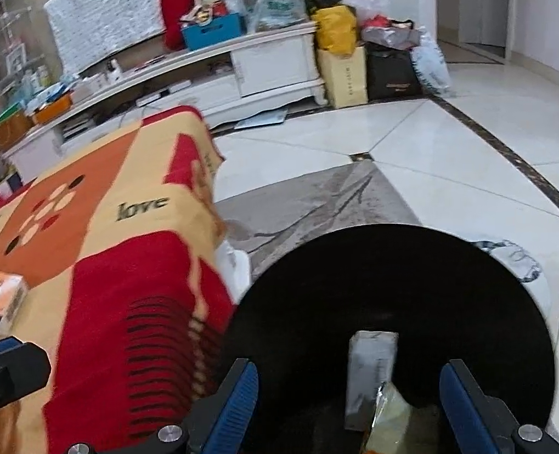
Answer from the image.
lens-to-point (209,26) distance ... 1.44 m.
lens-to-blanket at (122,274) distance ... 0.25 m.
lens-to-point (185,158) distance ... 0.40 m.
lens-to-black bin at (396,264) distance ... 0.26 m.
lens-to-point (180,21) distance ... 1.48 m.
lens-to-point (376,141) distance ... 1.36 m.
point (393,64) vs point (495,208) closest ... Point (495,208).
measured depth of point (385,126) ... 1.45 m.
